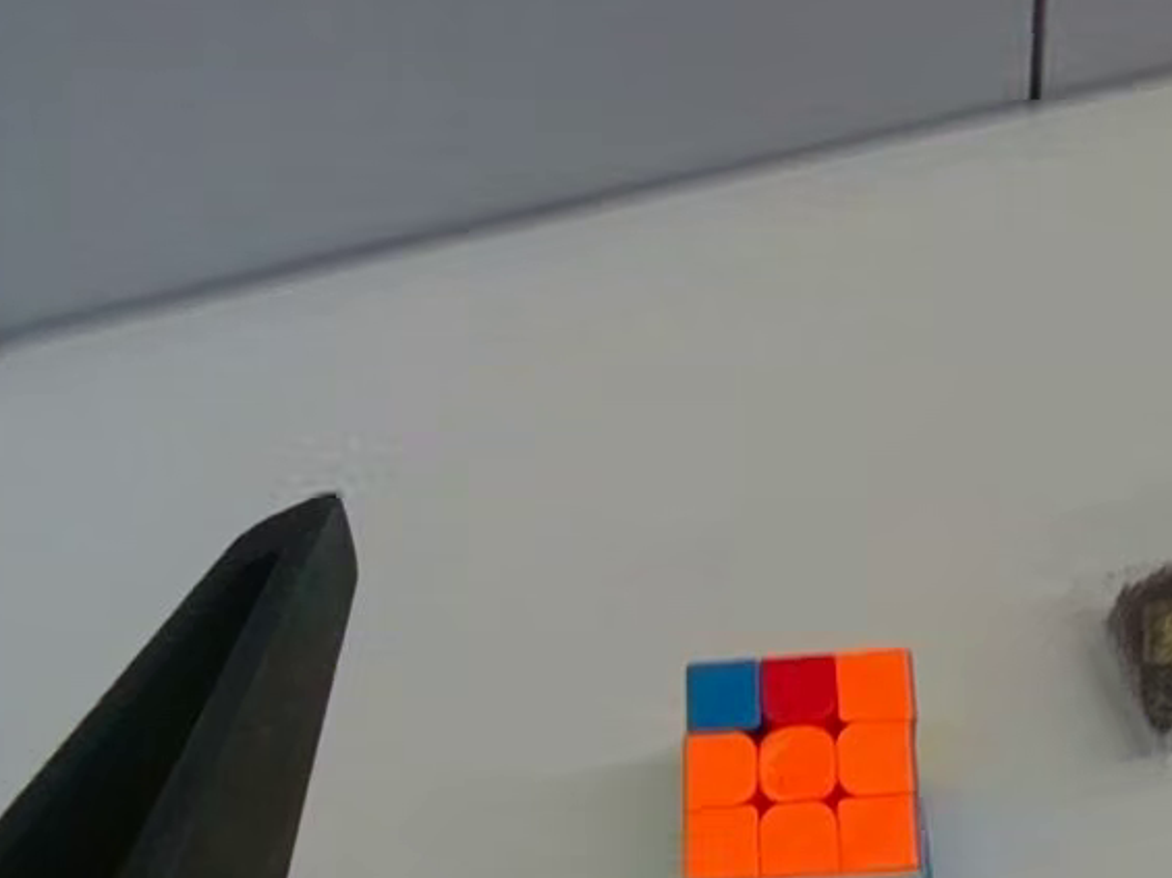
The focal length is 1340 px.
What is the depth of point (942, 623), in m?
0.390
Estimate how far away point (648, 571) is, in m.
0.412
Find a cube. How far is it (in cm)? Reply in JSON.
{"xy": [803, 833], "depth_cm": 31.2}
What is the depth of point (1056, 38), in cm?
44.6
